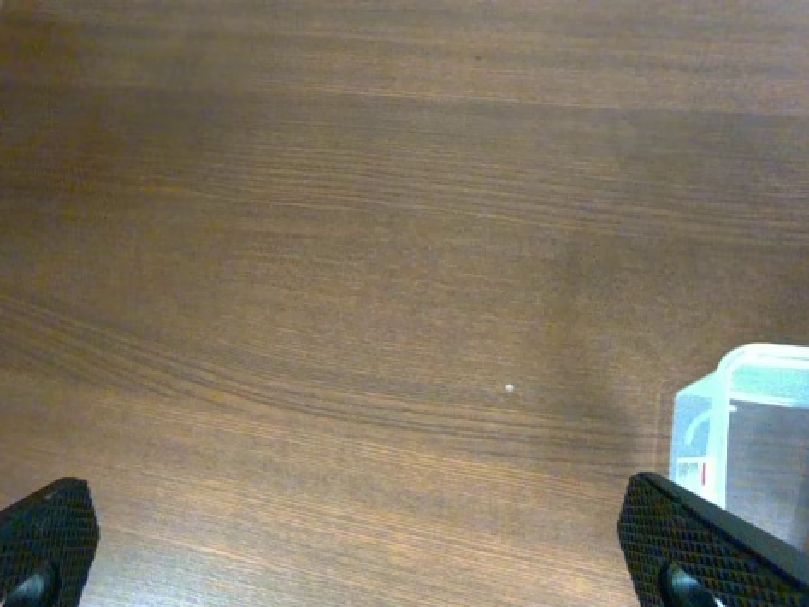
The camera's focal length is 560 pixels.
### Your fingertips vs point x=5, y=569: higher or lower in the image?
higher

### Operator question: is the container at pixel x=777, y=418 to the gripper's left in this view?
nope

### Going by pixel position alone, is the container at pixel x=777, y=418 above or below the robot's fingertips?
above

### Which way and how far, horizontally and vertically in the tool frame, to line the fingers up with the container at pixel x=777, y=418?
26.4 cm right, 14.4 cm down

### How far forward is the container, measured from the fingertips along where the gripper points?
21.4 cm

